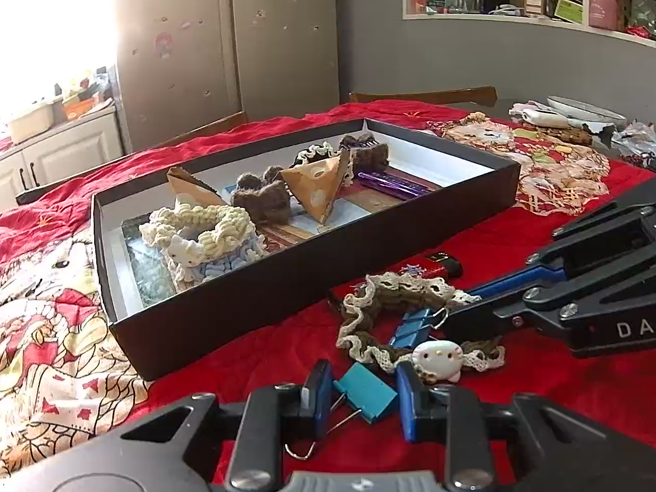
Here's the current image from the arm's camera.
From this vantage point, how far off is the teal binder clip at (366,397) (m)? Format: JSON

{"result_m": 0.150}

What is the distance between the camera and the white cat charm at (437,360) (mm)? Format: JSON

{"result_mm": 153}

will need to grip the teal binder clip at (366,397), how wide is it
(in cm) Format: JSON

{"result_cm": 1.7}

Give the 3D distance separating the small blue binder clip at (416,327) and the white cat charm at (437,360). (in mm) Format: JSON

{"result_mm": 27}

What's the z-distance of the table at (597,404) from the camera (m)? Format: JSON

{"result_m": 0.144}

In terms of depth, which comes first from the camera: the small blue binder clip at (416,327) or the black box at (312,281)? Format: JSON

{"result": "small blue binder clip"}

